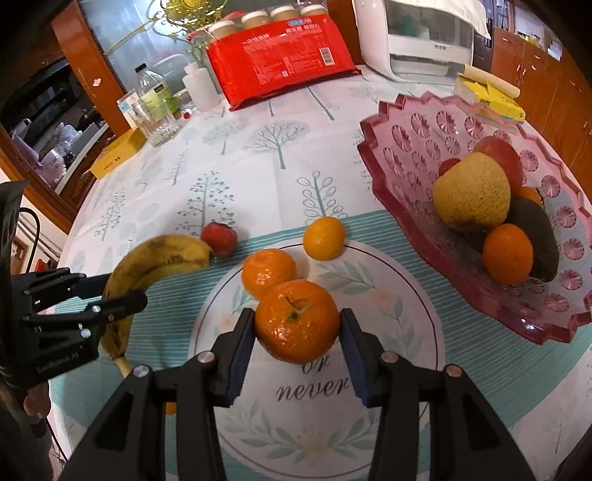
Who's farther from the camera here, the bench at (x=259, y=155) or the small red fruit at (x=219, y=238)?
The bench

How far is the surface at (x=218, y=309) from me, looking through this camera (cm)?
18.1 cm

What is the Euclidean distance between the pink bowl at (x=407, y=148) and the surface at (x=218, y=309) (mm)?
229 mm

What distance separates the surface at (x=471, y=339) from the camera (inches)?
5.0 in

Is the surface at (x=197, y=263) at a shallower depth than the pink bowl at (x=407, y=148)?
Yes

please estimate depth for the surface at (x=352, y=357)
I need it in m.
0.087 m

